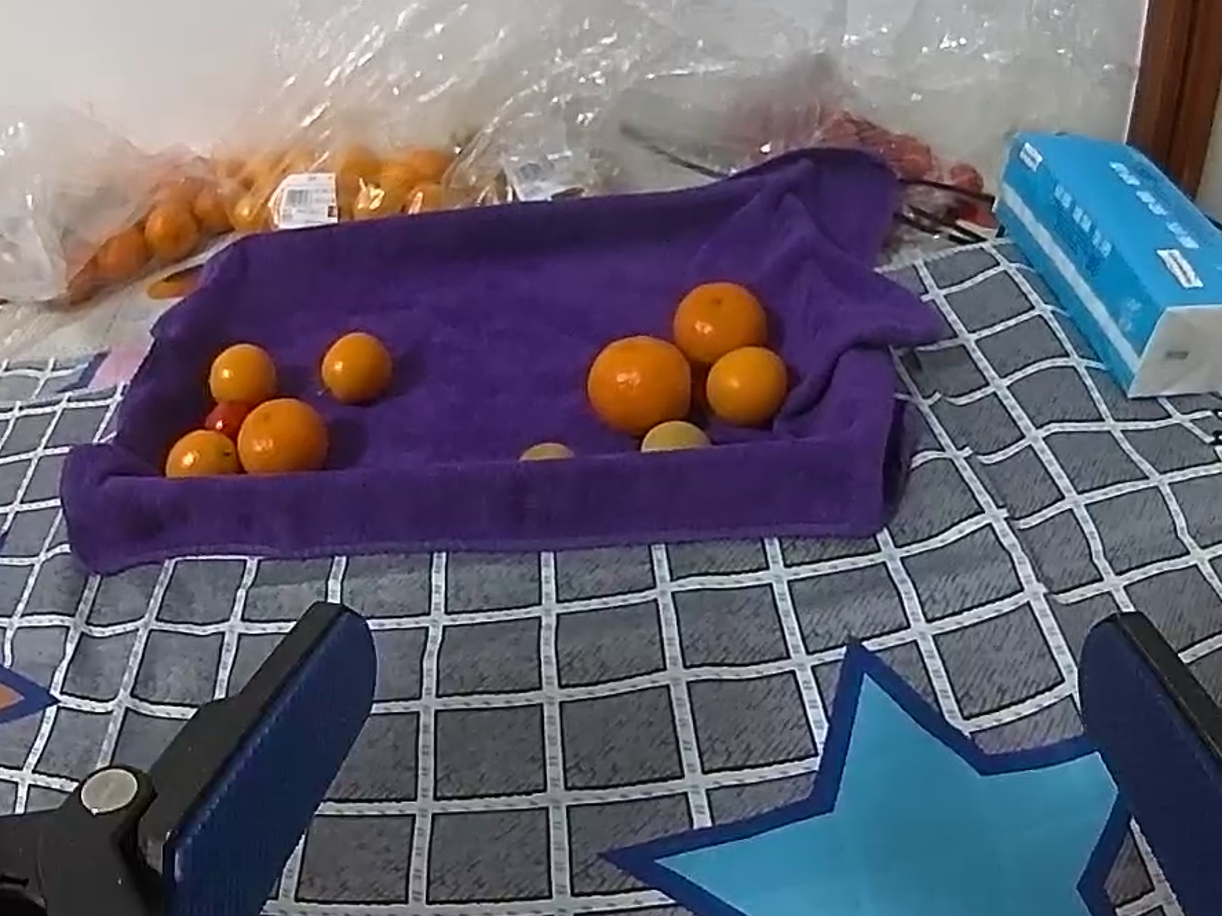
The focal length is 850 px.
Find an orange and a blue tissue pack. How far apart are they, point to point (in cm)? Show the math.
Orange: pixel (639, 376), depth ~ 33.7 cm
Blue tissue pack: pixel (1152, 284), depth ~ 33.8 cm
Gap across the image ~ 22.5 cm
Depth gap = 33.8 - 33.7 = 0.1 cm
Distance = sqrt(gap across the image**2 + depth gap**2) = sqrt(22.5**2 + 0.1**2) = 22.5 cm
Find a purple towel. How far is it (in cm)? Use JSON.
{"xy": [493, 309], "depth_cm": 43.1}
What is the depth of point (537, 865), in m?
0.211
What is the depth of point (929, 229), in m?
0.473
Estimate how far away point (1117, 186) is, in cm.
39.2
